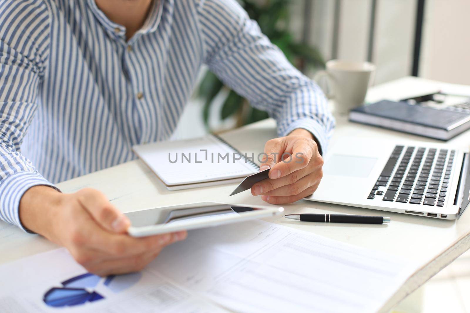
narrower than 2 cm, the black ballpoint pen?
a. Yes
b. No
a.

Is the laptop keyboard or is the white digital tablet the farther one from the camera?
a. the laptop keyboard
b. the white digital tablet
a.

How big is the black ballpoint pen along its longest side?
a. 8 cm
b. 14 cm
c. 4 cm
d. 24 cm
b.

